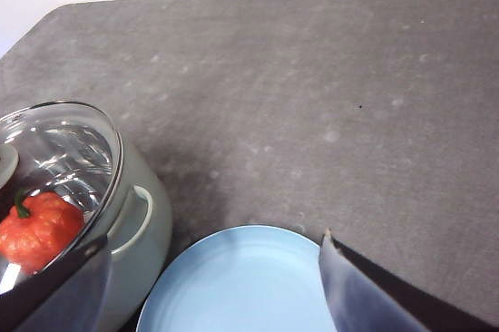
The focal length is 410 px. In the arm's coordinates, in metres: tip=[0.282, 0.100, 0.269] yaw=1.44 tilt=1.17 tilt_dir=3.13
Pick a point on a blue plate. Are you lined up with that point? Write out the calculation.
Blue plate: pixel (249, 308)
Going straight down, the gripper lands: below the picture
Offset right in the picture ≈ -0.031 m
Offset up in the picture ≈ 0.099 m
Picture right, in the arm's axes = (cos(yaw), sin(yaw)) = (cos(1.44), sin(1.44)) = (0.130, 0.991)
Picture up, in the arm's axes = (-sin(yaw), cos(yaw)) = (-0.991, 0.130)
Move = offset right * picture right + offset up * picture up = -0.031 * (0.130, 0.991) + 0.099 * (-0.991, 0.130) = (-0.102, -0.018) m
Goal = tip + move = (0.282, 0.100) + (-0.102, -0.018) = (0.180, 0.082) m
Length of the move = sqrt((-0.102)^2 + (-0.018)^2) = 0.104 m
Lined up (within 0.02 m)? 0.104 >= 0.02, so no
